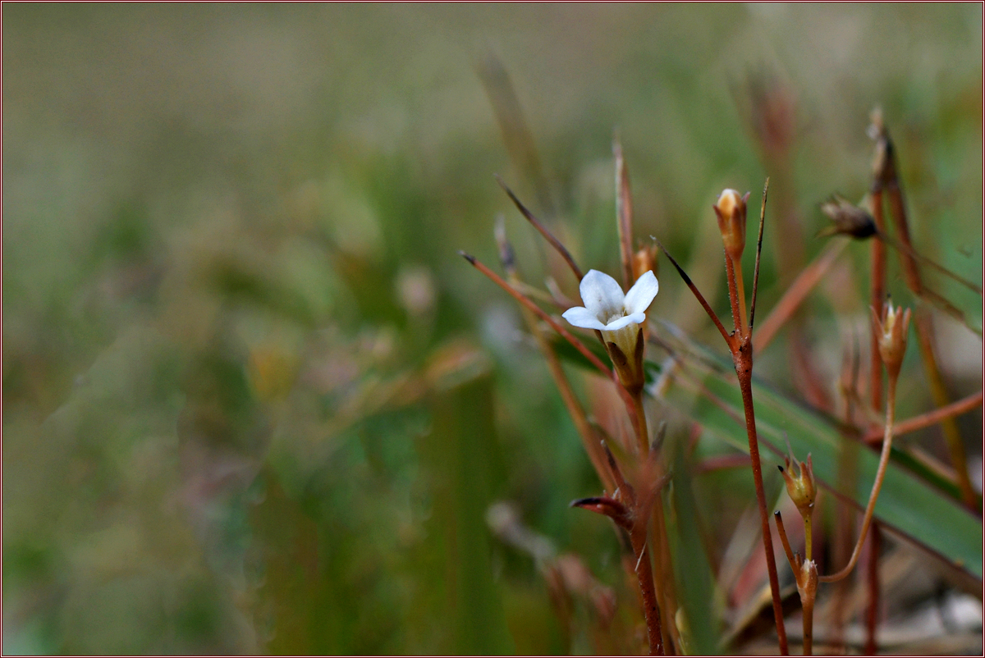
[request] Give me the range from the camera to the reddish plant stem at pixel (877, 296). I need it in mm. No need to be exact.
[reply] About 71 mm.
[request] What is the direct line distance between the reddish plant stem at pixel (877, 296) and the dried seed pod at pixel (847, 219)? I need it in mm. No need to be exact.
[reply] About 10 mm apart.
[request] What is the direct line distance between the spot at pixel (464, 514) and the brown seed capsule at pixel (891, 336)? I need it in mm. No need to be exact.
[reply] Straight line: 35 mm.
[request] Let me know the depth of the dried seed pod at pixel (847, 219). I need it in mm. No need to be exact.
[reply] Somewhere near 65 mm.
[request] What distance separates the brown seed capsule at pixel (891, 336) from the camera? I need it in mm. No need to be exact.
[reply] Estimated at 58 mm.
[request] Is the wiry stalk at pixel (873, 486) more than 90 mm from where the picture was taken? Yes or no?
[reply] No.
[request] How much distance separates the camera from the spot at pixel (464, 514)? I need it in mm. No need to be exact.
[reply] I'd say 74 mm.
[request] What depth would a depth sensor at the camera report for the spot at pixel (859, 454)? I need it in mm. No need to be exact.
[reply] Roughly 69 mm.
